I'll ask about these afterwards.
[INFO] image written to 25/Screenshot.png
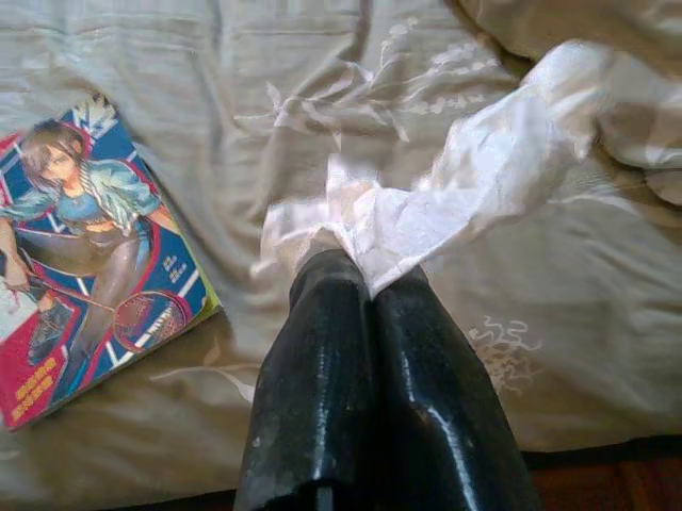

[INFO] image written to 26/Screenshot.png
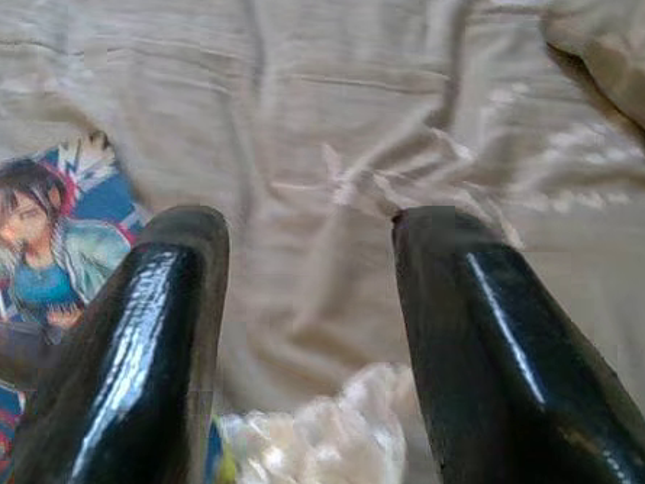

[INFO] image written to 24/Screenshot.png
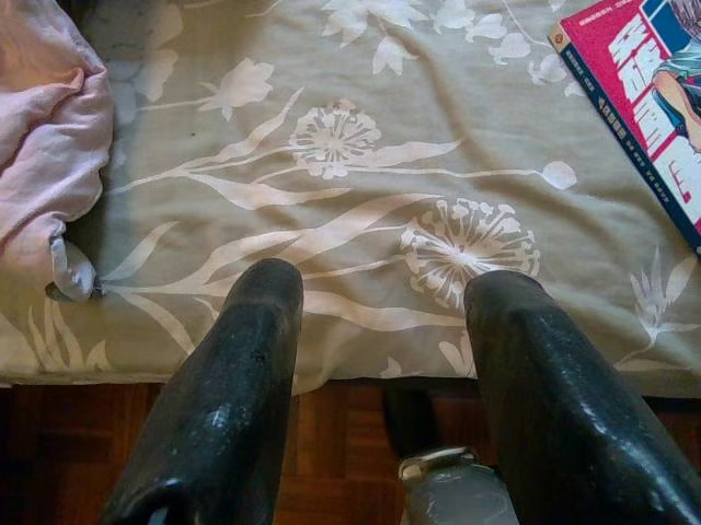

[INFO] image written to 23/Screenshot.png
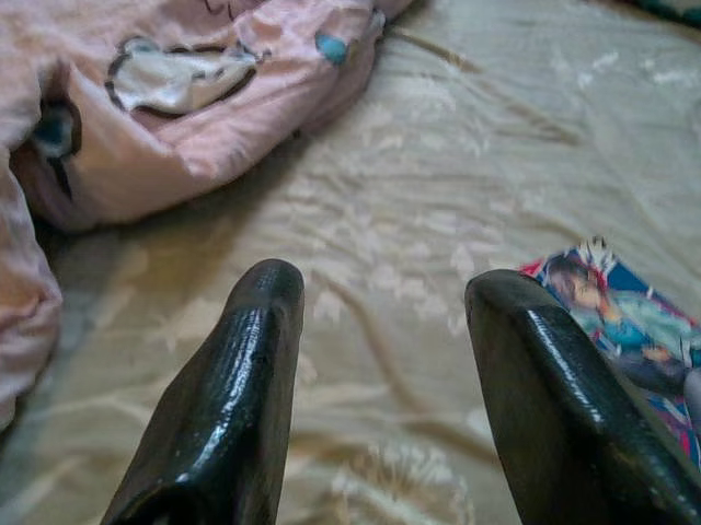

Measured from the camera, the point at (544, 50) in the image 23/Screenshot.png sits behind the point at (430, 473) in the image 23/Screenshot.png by 38.6cm.
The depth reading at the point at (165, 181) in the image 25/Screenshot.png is 31.4cm.
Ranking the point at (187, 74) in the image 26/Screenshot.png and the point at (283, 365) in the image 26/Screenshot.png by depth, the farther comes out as the point at (187, 74) in the image 26/Screenshot.png.
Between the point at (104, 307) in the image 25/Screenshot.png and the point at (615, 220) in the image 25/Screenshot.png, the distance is 36.4cm.
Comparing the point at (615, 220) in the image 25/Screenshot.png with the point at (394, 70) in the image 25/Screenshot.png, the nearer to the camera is the point at (615, 220) in the image 25/Screenshot.png.
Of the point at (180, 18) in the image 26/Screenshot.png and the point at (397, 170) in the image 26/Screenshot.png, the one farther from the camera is the point at (180, 18) in the image 26/Screenshot.png.
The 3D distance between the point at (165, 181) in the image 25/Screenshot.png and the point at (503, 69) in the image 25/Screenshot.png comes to 29.7cm.
